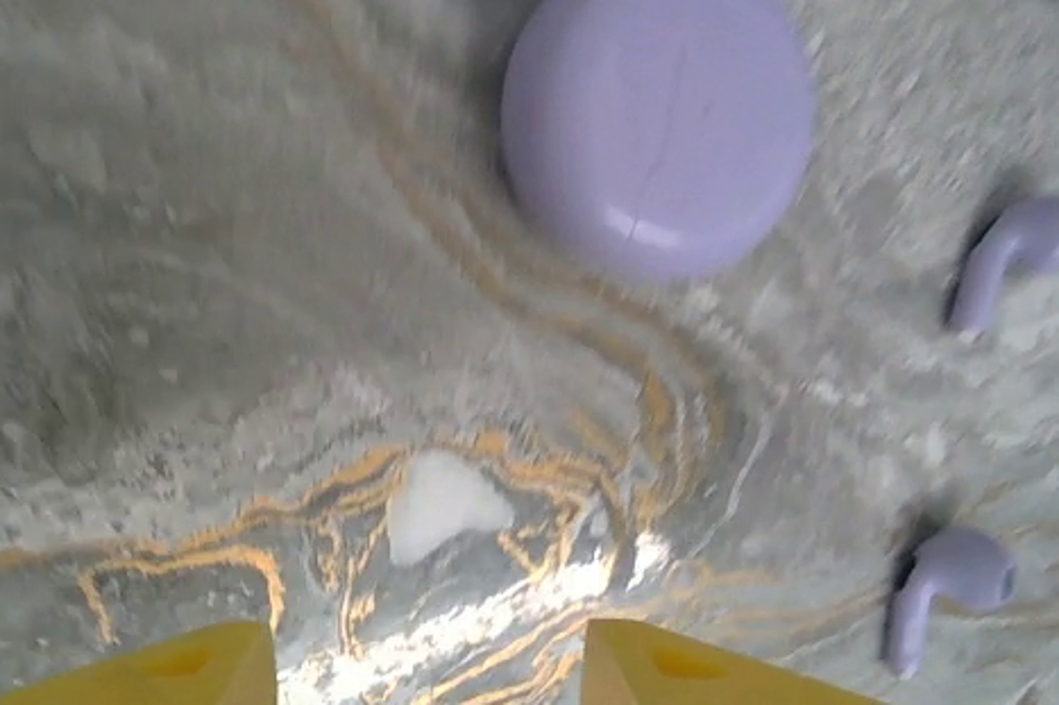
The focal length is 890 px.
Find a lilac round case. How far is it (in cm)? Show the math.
Location: (658, 116)
Edges: (502, 113), (815, 113)
Apparent size = 815 - 502 = 313 px
True size ≈ 4.8 cm
Depth = focal length · true size / apparent size = 890 · 4.8 / 313 = 13.6 cm
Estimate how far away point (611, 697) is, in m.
0.08
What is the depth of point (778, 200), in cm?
13.3
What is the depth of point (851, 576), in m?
0.18
